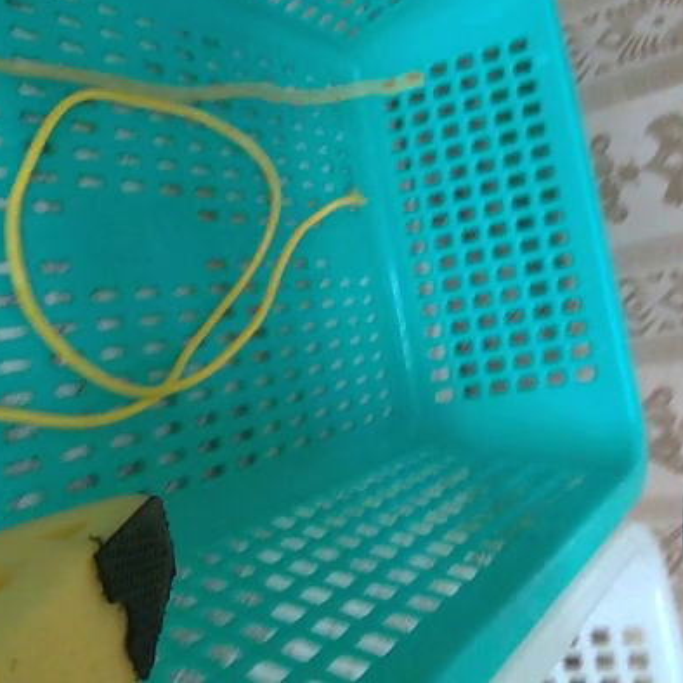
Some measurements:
Is the gripper positioned right of where the white basket at (614, 623) is?
No.
in the picture, is the teal basket at (413, 458) down or up relative to the white basket at (614, 623)?
Up.
I need the white basket at (614, 623) at the teal basket at (413, 458). Do I move it left or right in the picture?
Left.
